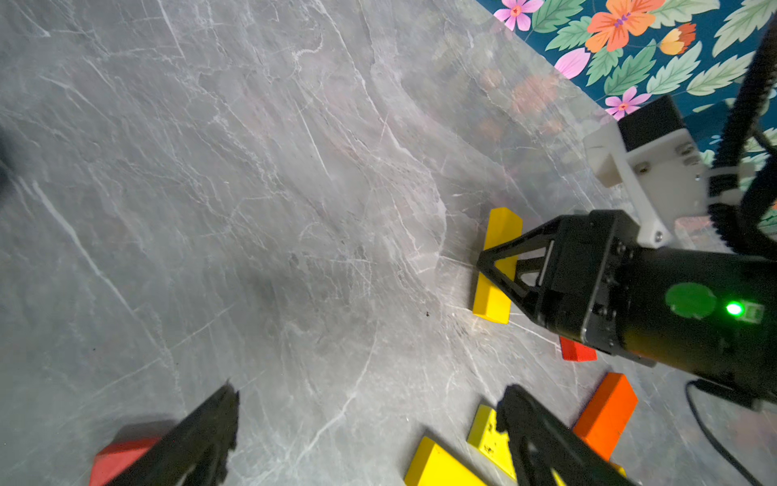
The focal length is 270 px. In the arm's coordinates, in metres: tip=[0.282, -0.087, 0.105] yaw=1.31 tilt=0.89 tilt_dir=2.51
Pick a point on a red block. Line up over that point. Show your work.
Red block: pixel (581, 355)
Spot straight below the gripper: (317, 375)
Gap right in the picture ≈ 0.244 m
Gap up in the picture ≈ 0.008 m
Picture right, in the arm's axes = (cos(yaw), sin(yaw)) = (cos(1.31), sin(1.31)) = (0.258, 0.966)
Picture up, in the arm's axes = (-sin(yaw), cos(yaw)) = (-0.966, 0.258)
Move = gap right × picture right + gap up × picture up = 0.244 × (0.258, 0.966) + 0.008 × (-0.966, 0.258) = (0.055, 0.238) m
New position = tip + move = (0.282, -0.087) + (0.055, 0.238) = (0.337, 0.151) m
Length of the move = √(0.055² + 0.238²) = 0.244 m
Lined up before moving (within 0.02 m)? 0.244 ≥ 0.02, so no
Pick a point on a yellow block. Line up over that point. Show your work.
Yellow block: pixel (492, 304)
Spot straight below the gripper: (317, 375)
Gap right in the picture ≈ 0.136 m
Gap up in the picture ≈ 0.046 m
Picture right, in the arm's axes = (cos(yaw), sin(yaw)) = (cos(1.31), sin(1.31)) = (0.258, 0.966)
Picture up, in the arm's axes = (-sin(yaw), cos(yaw)) = (-0.966, 0.258)
Move = gap right × picture right + gap up × picture up = 0.136 × (0.258, 0.966) + 0.046 × (-0.966, 0.258) = (-0.009, 0.143) m
New position = tip + move = (0.282, -0.087) + (-0.009, 0.143) = (0.273, 0.056) m
Length of the move = √((-0.009)² + 0.143²) = 0.143 m
Lined up before moving (within 0.02 m)? 0.143 ≥ 0.02, so no
